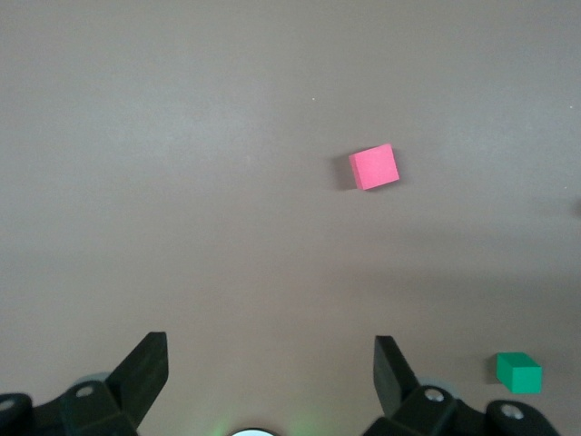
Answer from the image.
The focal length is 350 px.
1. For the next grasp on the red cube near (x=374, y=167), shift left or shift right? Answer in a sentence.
The red cube near (x=374, y=167) is positioned to the gripper's right.
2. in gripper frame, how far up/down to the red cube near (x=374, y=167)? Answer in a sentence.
In the tool frame, the vertical correction needed to align with the red cube near (x=374, y=167) is 0.113 m up.
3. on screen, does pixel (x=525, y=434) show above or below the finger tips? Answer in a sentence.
Pixel (x=525, y=434) appears below the finger tips in the photo.
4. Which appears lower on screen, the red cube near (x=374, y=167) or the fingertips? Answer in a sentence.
The fingertips are lower in the 2D image.
